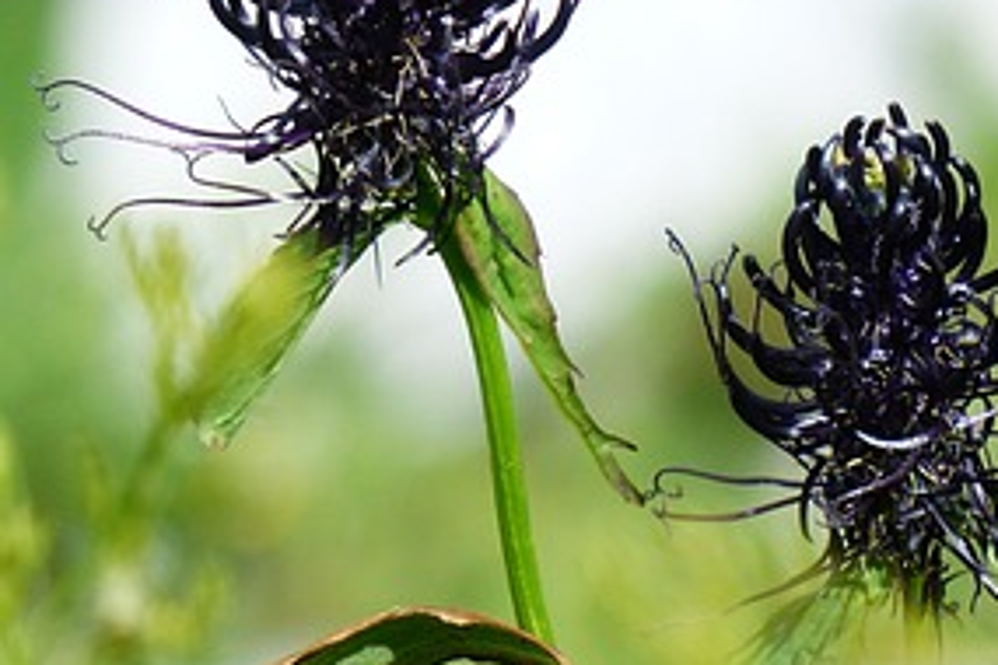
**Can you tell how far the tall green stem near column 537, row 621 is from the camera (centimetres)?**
Roughly 40.1 centimetres.

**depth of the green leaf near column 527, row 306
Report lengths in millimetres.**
Maybe 399 millimetres.

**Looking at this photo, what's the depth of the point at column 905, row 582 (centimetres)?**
I'd estimate 40.2 centimetres.

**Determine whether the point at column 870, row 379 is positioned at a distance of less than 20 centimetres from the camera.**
no

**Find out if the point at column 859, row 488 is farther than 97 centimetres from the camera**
no

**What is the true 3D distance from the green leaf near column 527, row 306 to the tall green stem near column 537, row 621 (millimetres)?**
My estimate is 24 millimetres.

